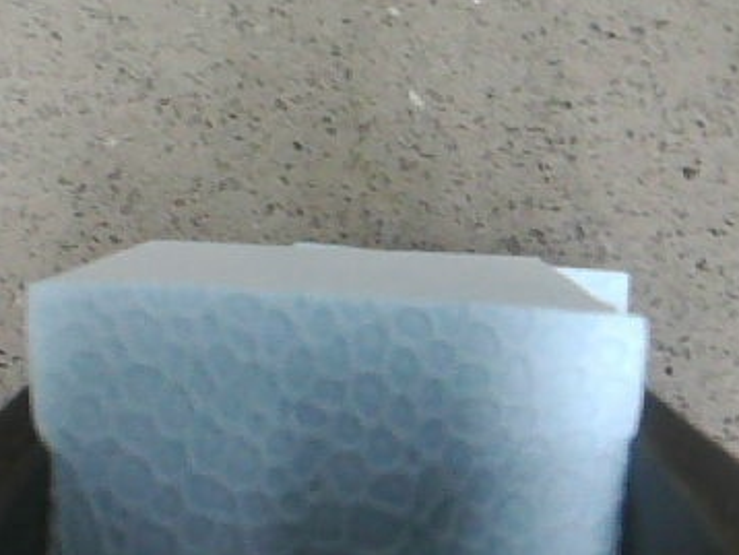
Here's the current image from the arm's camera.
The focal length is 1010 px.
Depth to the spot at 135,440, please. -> approximately 0.096 meters
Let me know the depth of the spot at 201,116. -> approximately 0.260 meters
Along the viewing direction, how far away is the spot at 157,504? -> approximately 0.097 meters
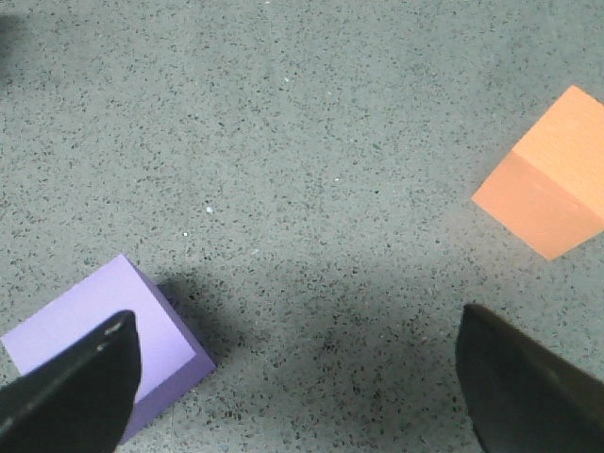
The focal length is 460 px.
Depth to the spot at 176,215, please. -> approximately 0.288 meters
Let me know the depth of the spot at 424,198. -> approximately 0.298 meters
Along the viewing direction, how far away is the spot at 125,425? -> approximately 0.101 meters
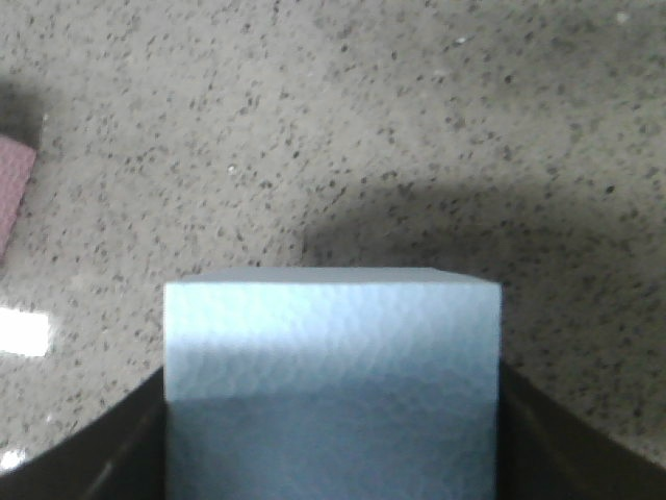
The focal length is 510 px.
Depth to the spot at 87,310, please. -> approximately 0.200 meters
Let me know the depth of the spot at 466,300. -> approximately 0.088 meters
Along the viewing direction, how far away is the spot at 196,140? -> approximately 0.190 meters
